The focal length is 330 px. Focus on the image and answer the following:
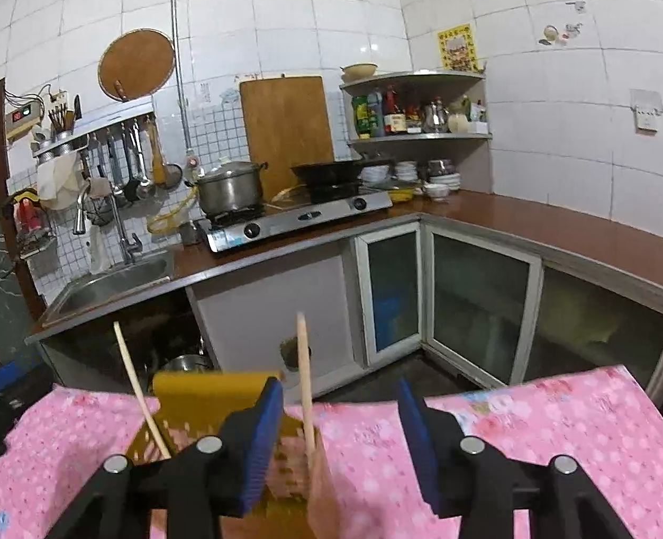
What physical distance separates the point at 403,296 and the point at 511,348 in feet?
1.69

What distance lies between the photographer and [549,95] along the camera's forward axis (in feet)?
3.44

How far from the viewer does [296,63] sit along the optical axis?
1.43 m

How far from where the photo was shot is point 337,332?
1.33 metres

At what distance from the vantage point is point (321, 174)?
1.27 m

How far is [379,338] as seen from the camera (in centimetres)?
137.8

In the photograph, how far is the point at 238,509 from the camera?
0.184 feet

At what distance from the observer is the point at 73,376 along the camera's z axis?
859 mm

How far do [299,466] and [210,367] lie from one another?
1064 millimetres

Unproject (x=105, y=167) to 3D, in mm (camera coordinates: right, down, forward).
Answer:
(-986, -472, 1129)

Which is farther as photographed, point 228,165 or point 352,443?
point 228,165

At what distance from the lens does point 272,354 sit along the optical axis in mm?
1207

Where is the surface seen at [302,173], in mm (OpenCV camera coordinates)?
(-121, -400, 1311)

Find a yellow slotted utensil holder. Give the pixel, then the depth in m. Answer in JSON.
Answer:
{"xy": [284, 533], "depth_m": 0.151}

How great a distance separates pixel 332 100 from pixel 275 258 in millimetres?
997

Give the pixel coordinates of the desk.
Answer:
(575,454)

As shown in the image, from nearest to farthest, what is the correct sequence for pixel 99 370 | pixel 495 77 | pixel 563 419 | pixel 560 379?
pixel 563 419 → pixel 560 379 → pixel 99 370 → pixel 495 77

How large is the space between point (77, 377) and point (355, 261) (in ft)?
3.79

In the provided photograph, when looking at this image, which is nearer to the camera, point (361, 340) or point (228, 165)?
point (228, 165)
